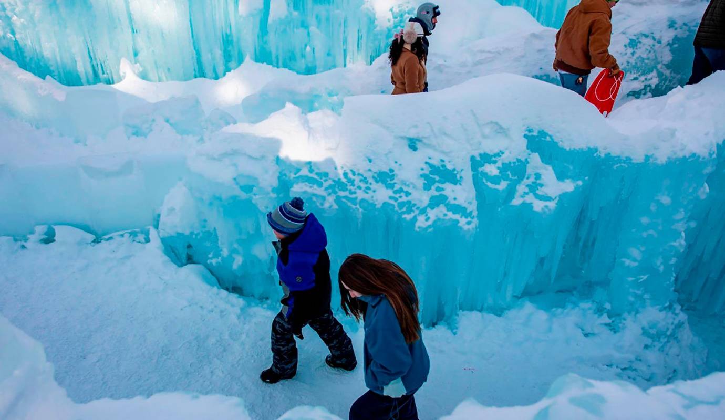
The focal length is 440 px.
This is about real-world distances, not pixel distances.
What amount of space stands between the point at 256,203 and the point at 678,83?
448cm

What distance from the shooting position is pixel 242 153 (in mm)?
3340

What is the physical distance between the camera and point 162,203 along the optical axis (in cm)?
430

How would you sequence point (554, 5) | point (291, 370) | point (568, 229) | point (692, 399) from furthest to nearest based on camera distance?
point (554, 5) → point (568, 229) → point (291, 370) → point (692, 399)

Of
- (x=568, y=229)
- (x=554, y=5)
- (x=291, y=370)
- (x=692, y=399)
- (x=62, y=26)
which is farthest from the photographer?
(x=554, y=5)

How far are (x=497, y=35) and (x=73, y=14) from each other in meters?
5.24

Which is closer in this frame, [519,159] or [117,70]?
[519,159]

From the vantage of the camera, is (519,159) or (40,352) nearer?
(40,352)

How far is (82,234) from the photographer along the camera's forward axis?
401 centimetres

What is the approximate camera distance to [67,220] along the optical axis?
4.11m

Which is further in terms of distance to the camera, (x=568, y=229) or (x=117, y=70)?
(x=117, y=70)

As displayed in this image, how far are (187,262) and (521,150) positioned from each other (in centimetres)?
293

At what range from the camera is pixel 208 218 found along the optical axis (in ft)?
11.6

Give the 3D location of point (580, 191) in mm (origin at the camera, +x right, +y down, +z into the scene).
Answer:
(1622, -139, 3258)

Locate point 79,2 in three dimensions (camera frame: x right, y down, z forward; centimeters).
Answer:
(-331, -243, 513)

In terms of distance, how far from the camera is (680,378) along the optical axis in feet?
10.3

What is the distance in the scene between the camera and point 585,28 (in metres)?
3.77

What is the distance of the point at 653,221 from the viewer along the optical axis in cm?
333

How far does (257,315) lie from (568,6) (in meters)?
6.08

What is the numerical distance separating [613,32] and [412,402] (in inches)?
202

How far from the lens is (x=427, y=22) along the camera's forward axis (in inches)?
175

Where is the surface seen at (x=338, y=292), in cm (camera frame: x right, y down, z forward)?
(-19, 66, 348)

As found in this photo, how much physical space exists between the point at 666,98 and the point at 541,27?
8.94 ft
